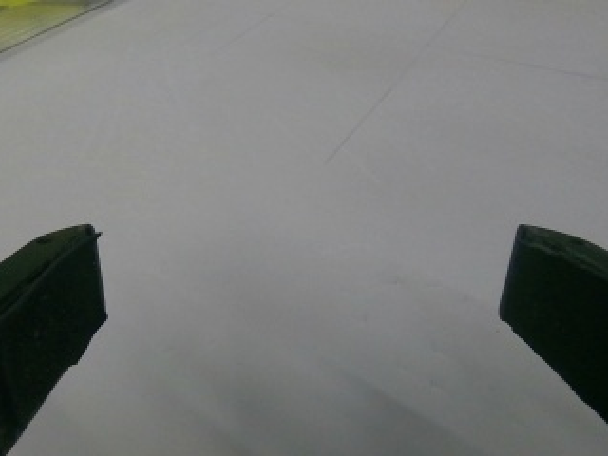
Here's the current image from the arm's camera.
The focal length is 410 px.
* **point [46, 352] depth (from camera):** 67 millimeters.
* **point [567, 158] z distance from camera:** 197 millimeters.
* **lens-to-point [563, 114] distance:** 219 millimeters.
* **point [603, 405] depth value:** 74 millimeters.
